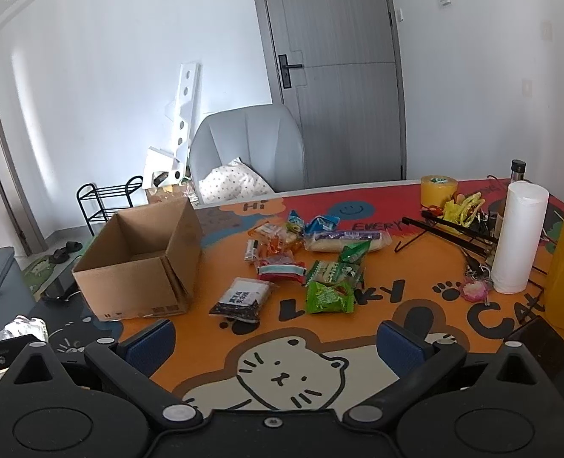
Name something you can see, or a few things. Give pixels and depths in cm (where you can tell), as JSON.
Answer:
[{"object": "tape roll", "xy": [437, 191], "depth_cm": 57.3}, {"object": "black packet", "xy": [242, 298], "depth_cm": 40.0}, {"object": "paper towel roll", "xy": [519, 238], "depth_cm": 31.6}, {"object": "long white-and-purple pack", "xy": [347, 240]}]

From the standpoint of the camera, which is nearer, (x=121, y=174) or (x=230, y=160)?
(x=230, y=160)

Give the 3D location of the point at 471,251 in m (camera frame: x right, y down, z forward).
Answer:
(0.309, 0.034, 0.451)

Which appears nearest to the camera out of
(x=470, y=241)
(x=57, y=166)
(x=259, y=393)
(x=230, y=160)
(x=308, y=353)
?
(x=259, y=393)

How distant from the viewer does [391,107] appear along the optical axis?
6.463 ft

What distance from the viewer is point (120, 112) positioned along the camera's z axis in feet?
6.812

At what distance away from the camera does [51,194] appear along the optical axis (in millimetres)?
2447

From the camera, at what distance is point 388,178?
2214 mm

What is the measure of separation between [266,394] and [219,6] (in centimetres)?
222.1

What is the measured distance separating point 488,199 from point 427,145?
3.900 ft

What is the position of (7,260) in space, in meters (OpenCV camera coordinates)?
(-1.556, 0.156, 1.296)

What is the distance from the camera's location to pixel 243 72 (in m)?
1.933

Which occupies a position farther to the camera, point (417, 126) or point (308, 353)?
point (417, 126)

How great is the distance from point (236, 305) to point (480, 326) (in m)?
0.311

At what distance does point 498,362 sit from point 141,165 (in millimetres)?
2541

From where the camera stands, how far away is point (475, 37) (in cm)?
83.7

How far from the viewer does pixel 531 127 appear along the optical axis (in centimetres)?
67.4

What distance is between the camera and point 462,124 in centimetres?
114.5
